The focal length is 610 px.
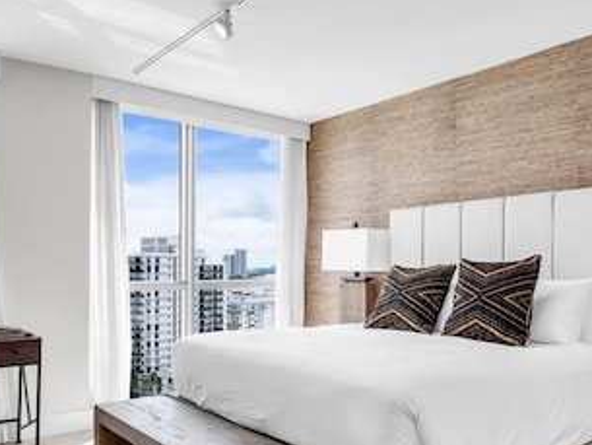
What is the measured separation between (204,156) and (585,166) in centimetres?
303

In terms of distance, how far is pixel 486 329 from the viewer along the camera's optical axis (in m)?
3.22

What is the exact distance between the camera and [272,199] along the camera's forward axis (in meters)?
5.80

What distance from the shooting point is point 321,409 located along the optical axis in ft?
7.59

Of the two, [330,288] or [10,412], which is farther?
[330,288]

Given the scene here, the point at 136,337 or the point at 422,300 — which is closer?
the point at 422,300

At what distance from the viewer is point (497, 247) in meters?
3.98

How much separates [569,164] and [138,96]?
3068mm

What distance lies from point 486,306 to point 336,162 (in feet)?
8.47

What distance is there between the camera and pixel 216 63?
419 centimetres

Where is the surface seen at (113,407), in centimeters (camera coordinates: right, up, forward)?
(-95, -96, 310)

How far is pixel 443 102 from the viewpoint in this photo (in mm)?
4606

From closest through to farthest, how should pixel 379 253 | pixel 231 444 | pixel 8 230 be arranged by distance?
pixel 231 444 → pixel 8 230 → pixel 379 253

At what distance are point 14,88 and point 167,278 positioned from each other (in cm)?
187

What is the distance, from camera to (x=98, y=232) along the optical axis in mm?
4546

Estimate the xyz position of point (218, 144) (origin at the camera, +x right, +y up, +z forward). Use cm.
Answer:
(-69, 68, 546)

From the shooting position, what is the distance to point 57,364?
4.18 meters

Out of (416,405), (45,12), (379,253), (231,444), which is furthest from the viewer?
(379,253)

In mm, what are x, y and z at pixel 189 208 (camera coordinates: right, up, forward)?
(-911, 110, 5196)

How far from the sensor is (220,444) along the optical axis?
2.48 metres

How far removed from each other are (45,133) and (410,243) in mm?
2726

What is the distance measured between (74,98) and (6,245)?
115 centimetres

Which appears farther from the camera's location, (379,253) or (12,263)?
(379,253)
